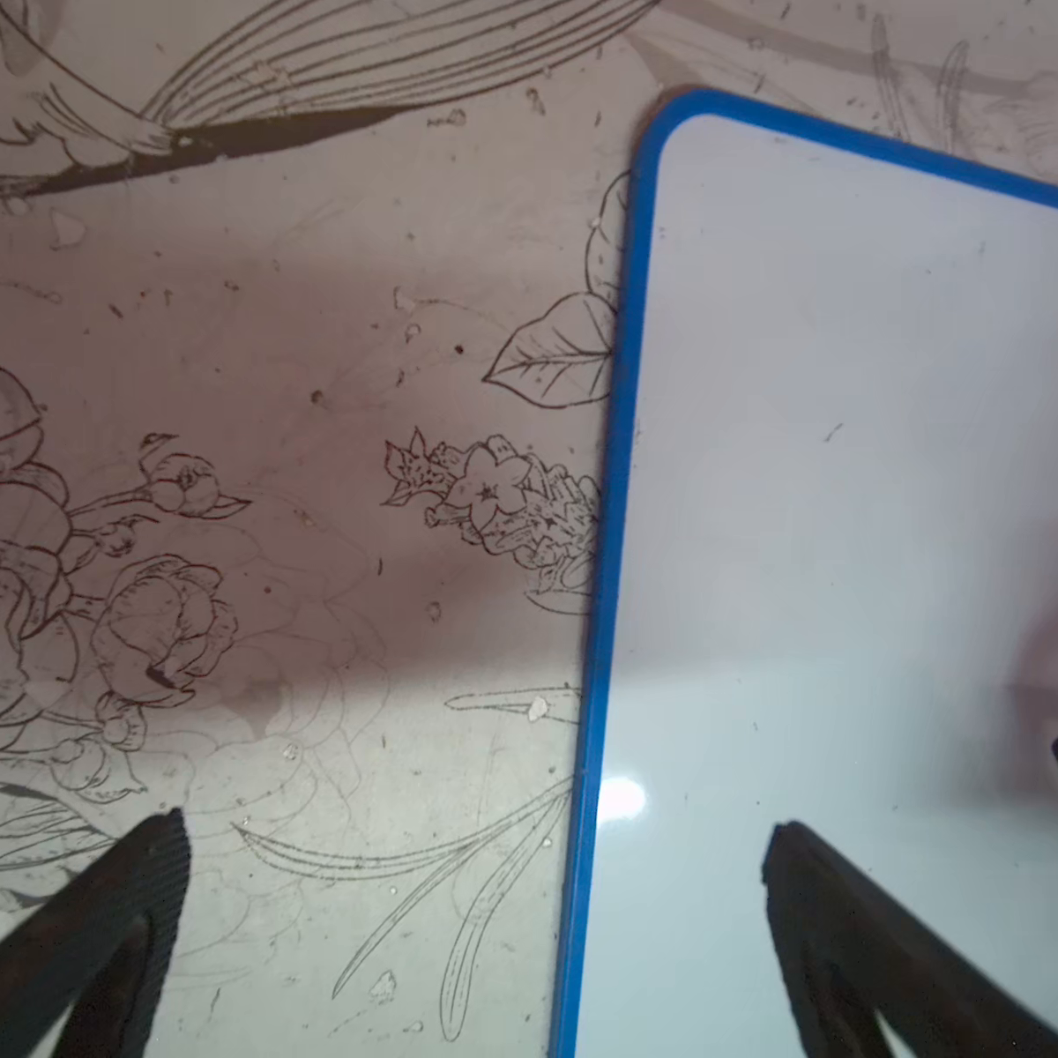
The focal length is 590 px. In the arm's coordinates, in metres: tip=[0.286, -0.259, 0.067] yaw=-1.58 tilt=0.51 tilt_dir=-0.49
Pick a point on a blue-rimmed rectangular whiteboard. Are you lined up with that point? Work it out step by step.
Blue-rimmed rectangular whiteboard: at (920, 339)
Where the gripper would land: (424, 730)
Error right in the image ~ 0.147 m
Error up in the image ~ 0.097 m
Image right, in the arm's axes = (cos(yaw), sin(yaw)) = (cos(-1.58), sin(-1.58)) = (-0.009, -1.000)
Image up, in the arm's axes = (-sin(yaw), cos(yaw)) = (1.000, -0.009)
Move = error right * image right + error up * image up = 0.147 * (-0.009, -1.000) + 0.097 * (1.000, -0.009) = (0.096, -0.148) m
New position = tip + move = (0.286, -0.259) + (0.096, -0.148) = (0.382, -0.407) m
Distance to move = sqrt(0.096**2 + (-0.148)**2) = 0.176 m
Lined up (within 0.02 m)? 0.176 >= 0.02, so no
